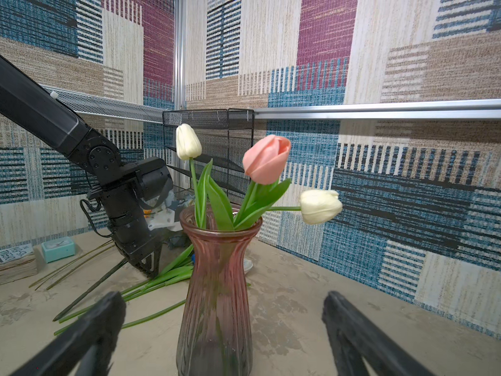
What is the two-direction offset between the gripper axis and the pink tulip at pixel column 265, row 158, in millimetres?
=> To center the pink tulip at pixel column 265, row 158 on the tool axis, the gripper moves 35 millimetres to the right and 29 millimetres up.
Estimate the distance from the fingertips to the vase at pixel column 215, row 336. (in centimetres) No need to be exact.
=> The gap is 19 centimetres.
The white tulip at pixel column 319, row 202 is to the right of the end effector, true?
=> Yes.
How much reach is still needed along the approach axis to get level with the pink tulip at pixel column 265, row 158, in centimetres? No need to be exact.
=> 10 centimetres.
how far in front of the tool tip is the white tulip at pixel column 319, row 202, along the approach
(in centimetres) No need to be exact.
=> 13 centimetres more.
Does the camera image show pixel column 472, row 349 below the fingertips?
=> Yes.
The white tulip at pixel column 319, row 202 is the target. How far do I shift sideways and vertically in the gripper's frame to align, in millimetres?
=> The gripper should go 103 millimetres to the right and 28 millimetres down.
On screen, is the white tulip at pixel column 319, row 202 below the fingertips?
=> No.
